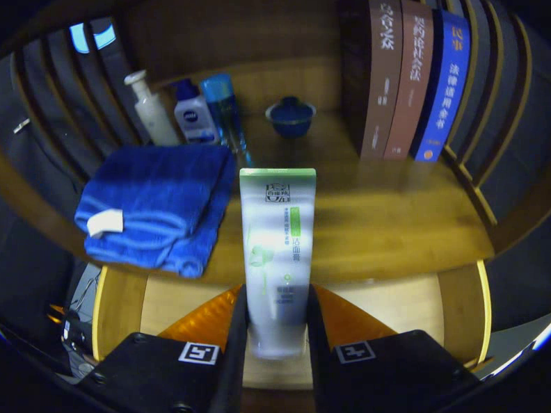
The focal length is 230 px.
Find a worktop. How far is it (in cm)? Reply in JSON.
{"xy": [385, 224], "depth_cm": 20.9}
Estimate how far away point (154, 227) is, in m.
0.180
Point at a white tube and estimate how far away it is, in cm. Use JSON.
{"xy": [277, 245], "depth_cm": 10.9}
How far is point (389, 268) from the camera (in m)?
0.179
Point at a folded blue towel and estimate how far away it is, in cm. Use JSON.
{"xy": [155, 206], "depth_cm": 18.2}
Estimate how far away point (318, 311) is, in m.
0.100
